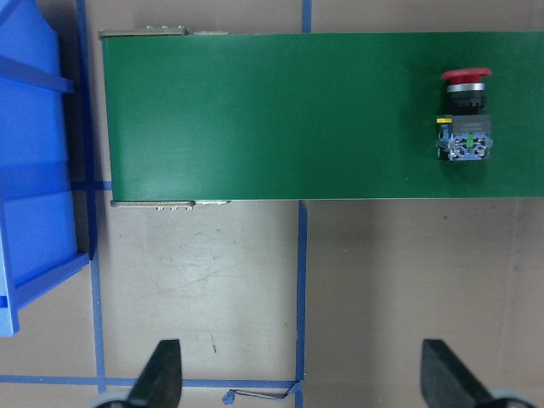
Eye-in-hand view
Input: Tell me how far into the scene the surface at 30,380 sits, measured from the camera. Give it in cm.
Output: The camera is 48.1 centimeters from the surface at 30,380.
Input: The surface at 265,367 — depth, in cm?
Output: That's 47.5 centimeters.
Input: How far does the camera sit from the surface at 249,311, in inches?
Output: Depth: 18.3 inches.
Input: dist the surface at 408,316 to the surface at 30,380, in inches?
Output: Just about 18.3 inches.
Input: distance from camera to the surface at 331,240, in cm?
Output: Around 45.2 centimeters.
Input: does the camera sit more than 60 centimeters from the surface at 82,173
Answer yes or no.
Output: no
